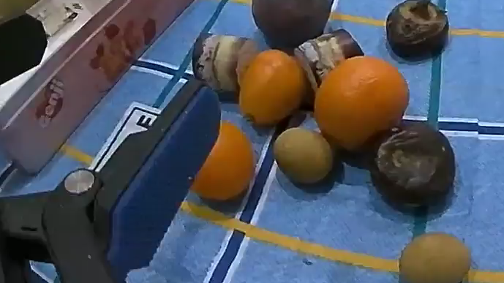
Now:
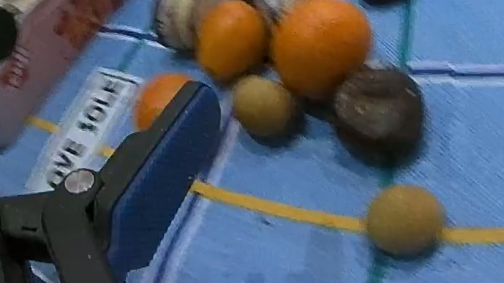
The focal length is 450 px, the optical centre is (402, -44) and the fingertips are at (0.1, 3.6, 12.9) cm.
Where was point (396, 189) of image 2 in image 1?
[428, 235]
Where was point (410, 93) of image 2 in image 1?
[443, 150]
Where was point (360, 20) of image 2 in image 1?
[398, 79]
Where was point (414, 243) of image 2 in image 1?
out of view
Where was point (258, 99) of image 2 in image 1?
[299, 147]
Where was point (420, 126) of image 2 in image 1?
[451, 179]
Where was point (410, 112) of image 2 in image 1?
[441, 166]
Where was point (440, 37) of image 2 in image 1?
[466, 93]
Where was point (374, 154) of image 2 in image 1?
[407, 203]
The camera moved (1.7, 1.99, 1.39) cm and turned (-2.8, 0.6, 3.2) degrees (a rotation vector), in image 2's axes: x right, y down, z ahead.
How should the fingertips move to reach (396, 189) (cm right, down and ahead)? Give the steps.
Same point in image 1: (428, 235)
Lens distortion: too large to triangulate
Estimated depth ≈ 14.0 cm
Right of the camera ≈ -0.2 cm
Down from the camera ≈ 8.0 cm
From the fingertips = (right, down, depth) - fingertips = (-0.2, 8.0, 14.0) - (0.1, 3.6, 12.9) = (-0.3, 4.4, 1.1) cm
Between the fingers? no
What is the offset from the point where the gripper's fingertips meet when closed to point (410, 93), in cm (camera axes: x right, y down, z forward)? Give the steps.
Same point in image 1: (443, 150)
Lens distortion: too large to triangulate
Estimated depth ≈ 17.4 cm
Right of the camera = (x - centre x) × depth / focal length = (410 - 402) × 17.4 / 450 = 0.3 cm
Down from the camera = (y - centre y) × depth / focal length = (93 - (-44)) × 17.4 / 450 = 5.3 cm
From the fingertips = (right, down, depth) - fingertips = (0.3, 5.3, 17.4) - (0.1, 3.6, 12.9) = (0.2, 1.7, 4.5) cm
Between the fingers? no
